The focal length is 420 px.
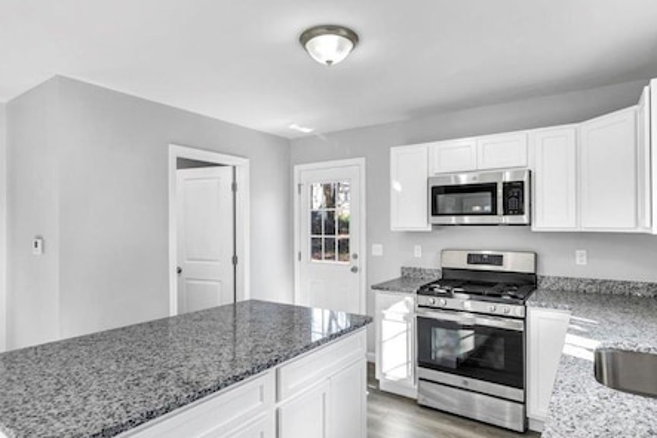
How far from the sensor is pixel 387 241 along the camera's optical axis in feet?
13.9

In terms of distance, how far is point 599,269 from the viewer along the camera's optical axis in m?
3.20

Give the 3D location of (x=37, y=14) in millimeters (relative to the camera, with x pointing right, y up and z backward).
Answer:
(-1429, 1005, -2065)

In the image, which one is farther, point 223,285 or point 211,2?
point 223,285

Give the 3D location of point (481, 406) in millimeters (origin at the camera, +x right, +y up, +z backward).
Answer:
(1103, -1351, -3030)

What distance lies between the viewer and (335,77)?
2.98m

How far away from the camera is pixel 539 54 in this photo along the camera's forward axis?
2575 millimetres

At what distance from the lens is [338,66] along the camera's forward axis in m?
2.78

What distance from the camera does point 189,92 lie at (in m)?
3.29

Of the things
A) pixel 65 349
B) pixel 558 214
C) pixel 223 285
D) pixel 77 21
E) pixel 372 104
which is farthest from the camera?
pixel 223 285

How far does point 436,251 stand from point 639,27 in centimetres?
225

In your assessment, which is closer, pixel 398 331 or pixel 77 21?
pixel 77 21

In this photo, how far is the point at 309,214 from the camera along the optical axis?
4.82 meters

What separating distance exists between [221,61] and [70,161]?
1.30 meters

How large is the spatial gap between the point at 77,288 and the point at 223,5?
85.5 inches

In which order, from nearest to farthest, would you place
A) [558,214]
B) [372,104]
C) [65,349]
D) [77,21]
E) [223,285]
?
[65,349] → [77,21] → [558,214] → [372,104] → [223,285]

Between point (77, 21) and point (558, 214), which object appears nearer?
point (77, 21)

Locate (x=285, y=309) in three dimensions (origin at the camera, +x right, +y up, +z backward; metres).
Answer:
(-0.25, -0.53, -2.47)

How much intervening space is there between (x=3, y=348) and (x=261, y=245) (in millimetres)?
2355

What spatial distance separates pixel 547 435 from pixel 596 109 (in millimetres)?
2972

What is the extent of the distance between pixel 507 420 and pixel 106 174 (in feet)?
11.2

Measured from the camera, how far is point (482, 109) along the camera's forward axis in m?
3.72

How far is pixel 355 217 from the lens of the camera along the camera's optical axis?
4442 mm
